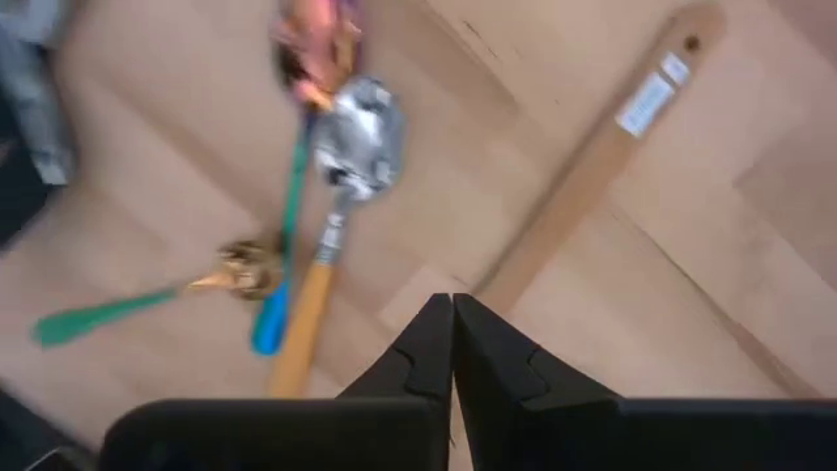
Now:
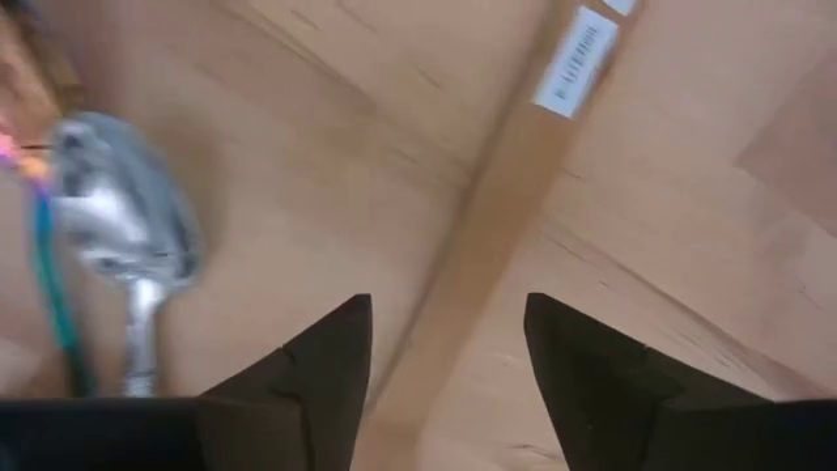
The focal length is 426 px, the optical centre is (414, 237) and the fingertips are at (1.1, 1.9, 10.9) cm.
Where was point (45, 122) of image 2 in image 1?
[340, 80]
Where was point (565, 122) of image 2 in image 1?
[632, 139]
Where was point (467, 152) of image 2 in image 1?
[568, 146]
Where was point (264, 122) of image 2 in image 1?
[451, 105]
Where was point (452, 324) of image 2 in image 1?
[533, 258]
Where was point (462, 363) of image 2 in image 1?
[532, 287]
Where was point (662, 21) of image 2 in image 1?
[699, 91]
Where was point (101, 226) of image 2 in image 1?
[353, 146]
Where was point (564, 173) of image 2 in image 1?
[625, 171]
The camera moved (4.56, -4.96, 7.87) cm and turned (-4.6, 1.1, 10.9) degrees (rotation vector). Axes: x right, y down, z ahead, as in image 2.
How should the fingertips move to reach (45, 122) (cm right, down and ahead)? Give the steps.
Same point in image 1: (340, 80)
Lens distortion: small
With the camera's turn undone = (340, 80) rotated by (4.6, -1.1, -10.9) degrees = (296, 58)
Shift in x = 296 − 45 = 251 px
Pixels from centre = 296 − 414 = -118 px
Depth = (focal length × move right − pixels from centre × move ahead) ÷ shift = (426 × 4.56 − (-118) × 7.87) ÷ 251 = (1942.56 − (-928.66)) ÷ 251 = 2871.22 ÷ 251 = 11.4 cm
Right of the camera = (x − centre x) × depth ÷ focal length = (45 − 414) × 11.4 ÷ 426 = -9.9 cm
Down from the camera = (y − centre y) × depth ÷ focal length = (122 − 237) × 11.4 ÷ 426 = -3.1 cm
Offset = (right, down, depth) − fingertips = (-9.9, -3.1, 11.4) − (1.1, 1.9, 10.9) = (-11.0, -5.0, 0.5) cm
If I closed now, would that point be between the fingertips? no
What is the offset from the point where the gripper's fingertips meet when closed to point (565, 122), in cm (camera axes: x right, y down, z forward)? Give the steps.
Same point in image 1: (632, 139)
Lens distortion: small
With the camera's turn undone = (632, 139) rotated by (4.6, -1.1, -10.9) degrees = (601, 64)
Shift in y = 64 − 122 = -58 px
Pixels from centre = 64 − 237 = -173 px
Depth = (focal length × move down − pixels from centre × move ahead) ÷ shift = (426 × (-4.96) − (-173) × 7.87) ÷ (-58) = (-2112.96 − (-1361.51)) ÷ (-58) = -751.45 ÷ (-58) = 13.0 cm
Right of the camera = (x − centre x) × depth ÷ focal length = (565 − 414) × 13.0 ÷ 426 = 4.6 cm
Down from the camera = (y − centre y) × depth ÷ focal length = (122 − 237) × 13.0 ÷ 426 = -3.5 cm
Offset = (right, down, depth) − fingertips = (4.6, -3.5, 13.0) − (1.1, 1.9, 10.9) = (3.5, -5.4, 2.1) cm
If I closed now, would that point be between the fingertips? no
